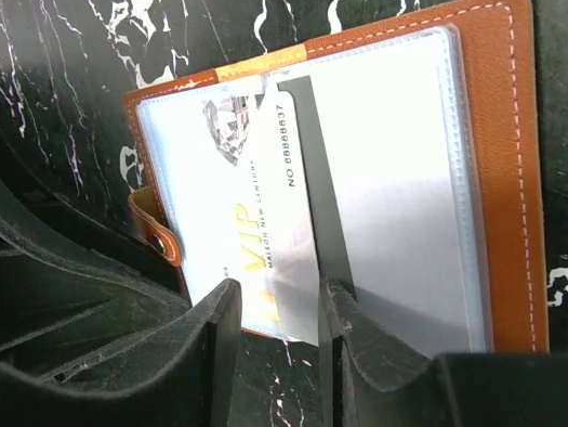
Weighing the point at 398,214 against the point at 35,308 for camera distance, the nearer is the point at 398,214.
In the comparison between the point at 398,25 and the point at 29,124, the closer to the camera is the point at 398,25.
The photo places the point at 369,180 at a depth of 13.1 cm.
